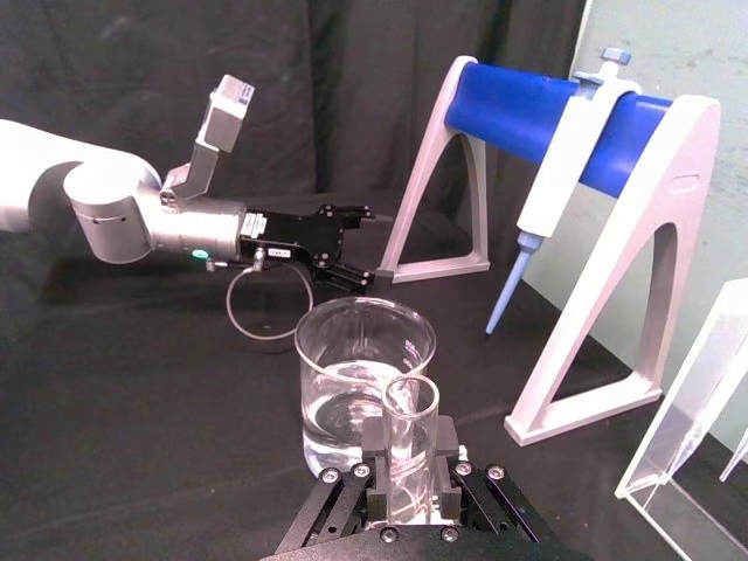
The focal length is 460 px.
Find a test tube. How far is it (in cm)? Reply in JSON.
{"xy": [403, 438], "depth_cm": 13.5}
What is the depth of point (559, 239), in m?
0.977
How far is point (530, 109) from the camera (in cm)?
40.8
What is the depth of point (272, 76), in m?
0.768
